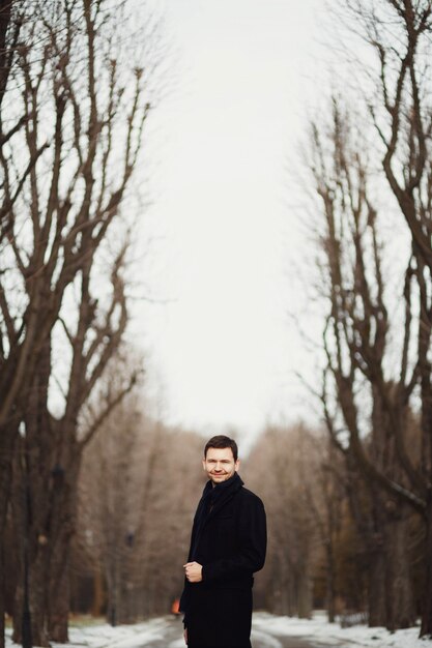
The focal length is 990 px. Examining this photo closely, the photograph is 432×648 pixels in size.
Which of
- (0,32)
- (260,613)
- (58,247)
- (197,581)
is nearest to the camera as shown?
(197,581)

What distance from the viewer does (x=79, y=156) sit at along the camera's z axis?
14.9 m

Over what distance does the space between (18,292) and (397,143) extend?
6762 mm

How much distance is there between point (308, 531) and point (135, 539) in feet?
33.5

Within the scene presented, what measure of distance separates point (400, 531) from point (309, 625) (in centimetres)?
1518

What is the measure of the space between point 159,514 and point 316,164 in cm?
3251

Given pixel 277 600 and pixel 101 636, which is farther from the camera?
pixel 277 600

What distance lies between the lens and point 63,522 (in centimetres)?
2075

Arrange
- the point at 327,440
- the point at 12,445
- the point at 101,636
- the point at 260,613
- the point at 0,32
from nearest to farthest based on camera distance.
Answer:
the point at 0,32 → the point at 12,445 → the point at 101,636 → the point at 327,440 → the point at 260,613

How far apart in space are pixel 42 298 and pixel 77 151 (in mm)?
2316

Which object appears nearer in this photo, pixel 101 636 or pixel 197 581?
pixel 197 581

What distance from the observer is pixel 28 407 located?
19.6 metres

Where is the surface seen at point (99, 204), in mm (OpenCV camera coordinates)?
(-1904, -1963, 16250)

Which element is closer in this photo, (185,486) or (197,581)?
(197,581)

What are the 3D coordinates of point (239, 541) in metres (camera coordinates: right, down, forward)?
(0.12, 1.09, 4.96)

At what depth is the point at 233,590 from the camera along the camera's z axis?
194 inches

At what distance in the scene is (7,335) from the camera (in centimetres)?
1545

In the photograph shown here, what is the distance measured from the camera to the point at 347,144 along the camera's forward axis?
20.5 metres

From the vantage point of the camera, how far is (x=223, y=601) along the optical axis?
4.91m

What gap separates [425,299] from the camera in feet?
60.8

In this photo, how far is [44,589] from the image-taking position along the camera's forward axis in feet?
61.8

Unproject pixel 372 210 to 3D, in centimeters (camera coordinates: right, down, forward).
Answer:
(339, -246, 2148)

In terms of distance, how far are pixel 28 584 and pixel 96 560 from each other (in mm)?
25028
